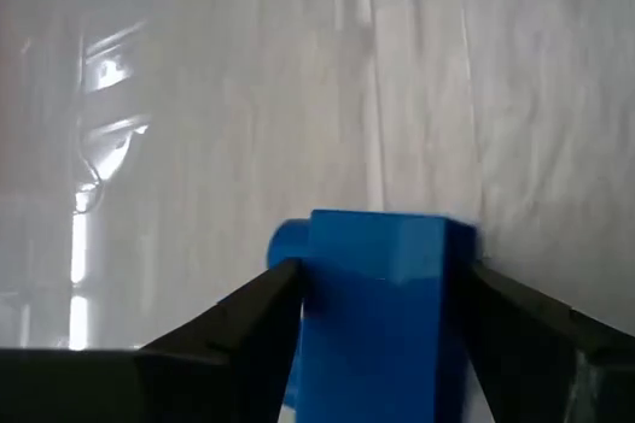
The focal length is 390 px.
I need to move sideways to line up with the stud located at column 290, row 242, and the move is 2.2 cm left.
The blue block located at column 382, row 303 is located 1.0 cm from the end effector's fingertips.
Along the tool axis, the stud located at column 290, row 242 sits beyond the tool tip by 1.2 cm.
